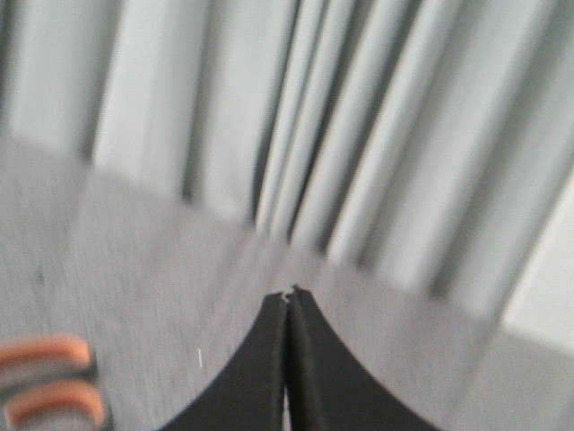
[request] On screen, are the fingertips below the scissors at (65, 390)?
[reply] no
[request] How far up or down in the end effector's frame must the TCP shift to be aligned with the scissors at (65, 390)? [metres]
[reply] 0.10 metres down
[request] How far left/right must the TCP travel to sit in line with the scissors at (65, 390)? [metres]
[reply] 0.12 metres left
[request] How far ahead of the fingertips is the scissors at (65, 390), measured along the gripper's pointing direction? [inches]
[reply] 3 inches
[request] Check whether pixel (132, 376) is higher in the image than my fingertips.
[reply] no
